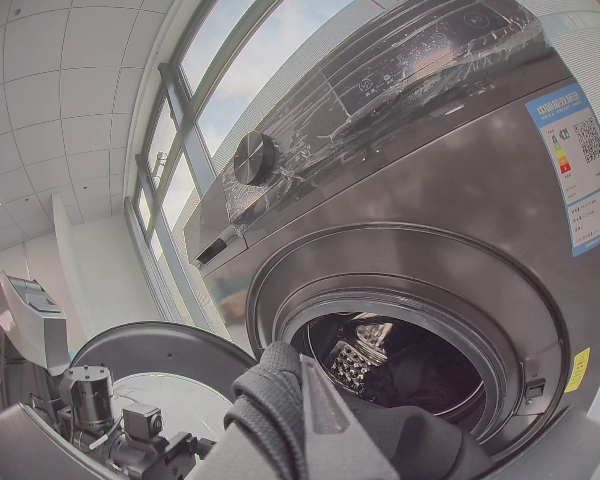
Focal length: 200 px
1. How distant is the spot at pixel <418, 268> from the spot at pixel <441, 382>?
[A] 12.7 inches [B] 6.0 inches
A
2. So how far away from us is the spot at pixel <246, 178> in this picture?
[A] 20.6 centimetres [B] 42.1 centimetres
A
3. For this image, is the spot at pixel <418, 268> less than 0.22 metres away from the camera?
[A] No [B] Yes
B
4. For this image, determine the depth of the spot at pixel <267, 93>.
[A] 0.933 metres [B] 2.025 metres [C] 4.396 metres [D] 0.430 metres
A
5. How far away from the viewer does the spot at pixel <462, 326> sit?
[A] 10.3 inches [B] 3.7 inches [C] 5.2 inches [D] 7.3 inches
C
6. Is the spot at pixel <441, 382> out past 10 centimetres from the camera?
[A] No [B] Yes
B
